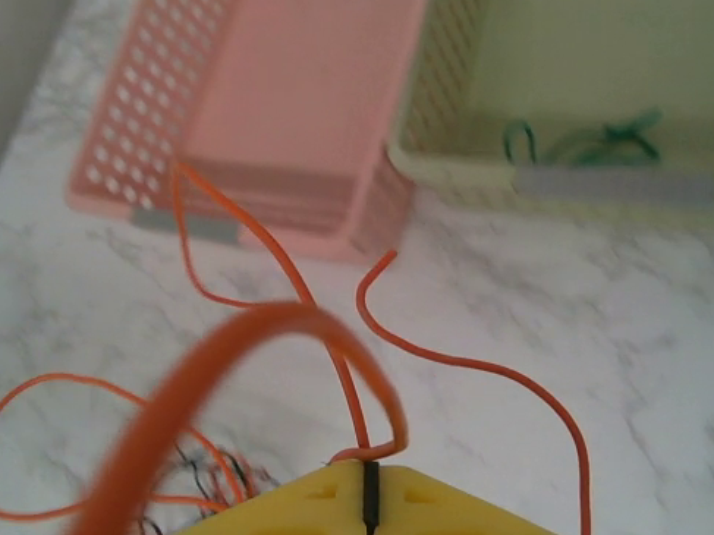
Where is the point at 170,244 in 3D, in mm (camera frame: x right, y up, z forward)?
(-138, 17, 432)

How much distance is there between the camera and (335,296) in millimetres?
367

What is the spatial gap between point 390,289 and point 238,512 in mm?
283

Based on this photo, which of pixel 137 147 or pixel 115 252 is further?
pixel 115 252

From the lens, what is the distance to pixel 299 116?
1.360ft

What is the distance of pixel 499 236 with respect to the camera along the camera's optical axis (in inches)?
13.28

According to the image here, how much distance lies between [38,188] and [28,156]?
41 millimetres

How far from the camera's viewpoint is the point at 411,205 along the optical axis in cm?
36.3

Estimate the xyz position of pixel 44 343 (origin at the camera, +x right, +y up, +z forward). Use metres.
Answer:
(-0.243, -0.059, 0.451)

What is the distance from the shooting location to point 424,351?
0.334 m

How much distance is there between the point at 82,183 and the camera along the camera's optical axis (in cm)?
37.5

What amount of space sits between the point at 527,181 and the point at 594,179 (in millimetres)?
28

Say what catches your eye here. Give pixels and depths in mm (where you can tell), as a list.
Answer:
- curled green wire [587,141]
- pink basket [134,107]: 401 mm
- thin orange cable [486,367]
- green basket [601,189]: 240 mm

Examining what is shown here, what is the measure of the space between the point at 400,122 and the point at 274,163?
0.147 m

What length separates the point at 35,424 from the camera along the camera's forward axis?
1.416ft

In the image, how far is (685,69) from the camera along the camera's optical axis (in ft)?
1.049

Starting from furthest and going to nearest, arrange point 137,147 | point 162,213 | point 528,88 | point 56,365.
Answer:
1. point 56,365
2. point 137,147
3. point 528,88
4. point 162,213

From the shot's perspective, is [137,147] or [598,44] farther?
[137,147]
